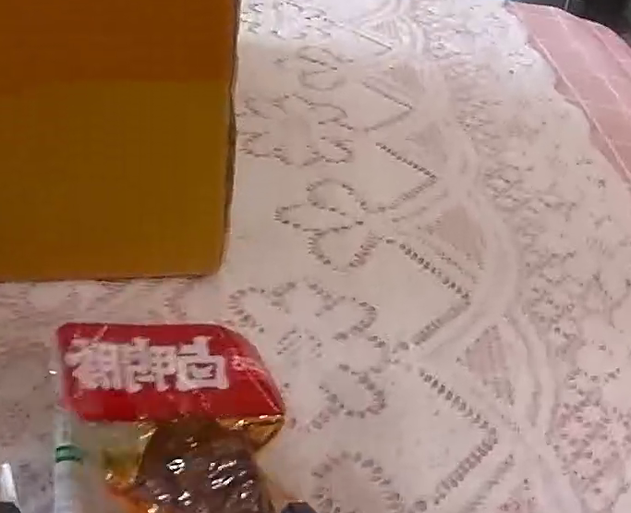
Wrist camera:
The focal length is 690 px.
What is the distance between the camera and the spot at <500, 201>, in meters? No need to be exact. roughly 0.31 m
Distance of the spot at <1, 93> from the lens, in meters? No need to be exact. roughly 0.18 m
What's the distance from my viewpoint to the spot at <533, 350>, in meters? No need to be exact. roughly 0.24 m
